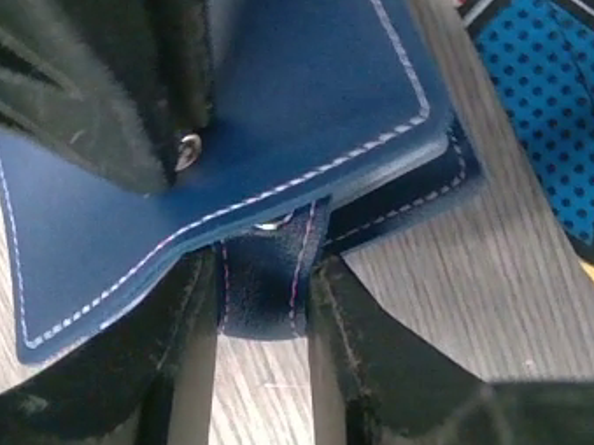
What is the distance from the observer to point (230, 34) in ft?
0.504

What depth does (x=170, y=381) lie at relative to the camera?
0.083 meters

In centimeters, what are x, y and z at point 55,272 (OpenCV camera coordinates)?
(-5.2, 1.1, 16.1)

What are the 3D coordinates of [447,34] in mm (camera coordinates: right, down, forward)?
(33, -41, 165)

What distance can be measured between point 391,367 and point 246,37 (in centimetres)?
8.6

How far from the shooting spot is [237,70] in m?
0.151

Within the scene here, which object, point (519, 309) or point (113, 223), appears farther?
point (519, 309)

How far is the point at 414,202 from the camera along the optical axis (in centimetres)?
16.4

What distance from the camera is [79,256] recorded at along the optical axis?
158 mm

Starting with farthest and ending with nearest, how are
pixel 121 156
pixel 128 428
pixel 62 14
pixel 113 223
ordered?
1. pixel 113 223
2. pixel 121 156
3. pixel 62 14
4. pixel 128 428

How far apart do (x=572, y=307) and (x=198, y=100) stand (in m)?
0.098

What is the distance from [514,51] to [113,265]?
0.310 ft

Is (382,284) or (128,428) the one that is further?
(382,284)

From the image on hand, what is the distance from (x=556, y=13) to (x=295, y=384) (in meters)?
0.112

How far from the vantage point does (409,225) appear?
16.9 centimetres

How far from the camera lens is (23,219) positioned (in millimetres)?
172

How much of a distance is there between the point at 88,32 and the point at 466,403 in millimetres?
72

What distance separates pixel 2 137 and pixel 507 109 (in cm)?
12.0

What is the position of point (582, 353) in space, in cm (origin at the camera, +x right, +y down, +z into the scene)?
(6.5, 3.0, 17.8)

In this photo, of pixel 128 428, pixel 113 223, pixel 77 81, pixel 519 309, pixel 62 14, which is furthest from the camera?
pixel 519 309

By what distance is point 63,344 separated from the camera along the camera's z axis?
15.3cm

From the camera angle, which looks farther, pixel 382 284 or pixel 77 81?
pixel 382 284

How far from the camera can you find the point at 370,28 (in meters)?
0.138
